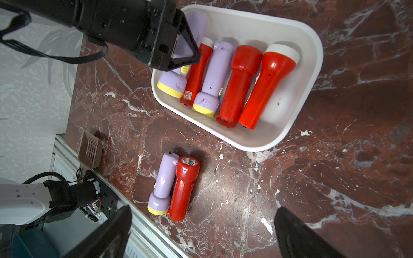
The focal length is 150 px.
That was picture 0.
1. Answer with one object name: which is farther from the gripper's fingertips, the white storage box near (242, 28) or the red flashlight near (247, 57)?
The white storage box
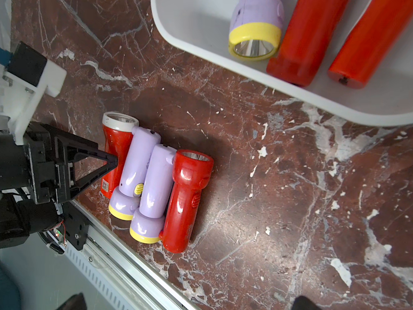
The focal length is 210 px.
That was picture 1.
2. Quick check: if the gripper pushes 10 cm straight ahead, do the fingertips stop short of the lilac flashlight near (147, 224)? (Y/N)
Y
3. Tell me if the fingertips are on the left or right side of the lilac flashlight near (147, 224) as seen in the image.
Right
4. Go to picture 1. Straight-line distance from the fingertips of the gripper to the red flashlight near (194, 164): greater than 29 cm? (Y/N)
N
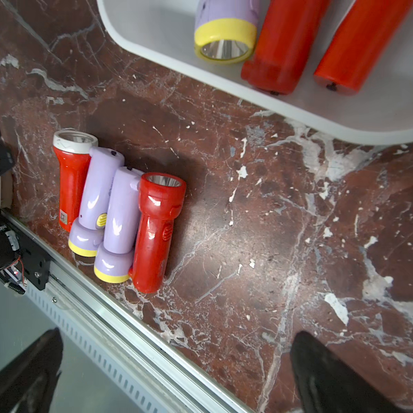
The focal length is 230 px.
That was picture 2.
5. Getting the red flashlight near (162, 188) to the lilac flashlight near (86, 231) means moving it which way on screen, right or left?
Left
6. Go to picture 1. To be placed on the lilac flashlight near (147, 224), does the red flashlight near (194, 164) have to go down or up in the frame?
Down
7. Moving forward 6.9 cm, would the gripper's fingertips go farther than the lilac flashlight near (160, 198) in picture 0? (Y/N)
N
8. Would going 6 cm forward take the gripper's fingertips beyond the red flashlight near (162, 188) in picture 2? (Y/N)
N
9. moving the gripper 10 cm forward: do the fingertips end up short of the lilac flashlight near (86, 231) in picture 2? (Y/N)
Y
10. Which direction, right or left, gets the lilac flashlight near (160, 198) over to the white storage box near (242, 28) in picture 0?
Right
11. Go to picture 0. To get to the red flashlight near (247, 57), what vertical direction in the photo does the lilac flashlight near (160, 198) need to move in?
Up
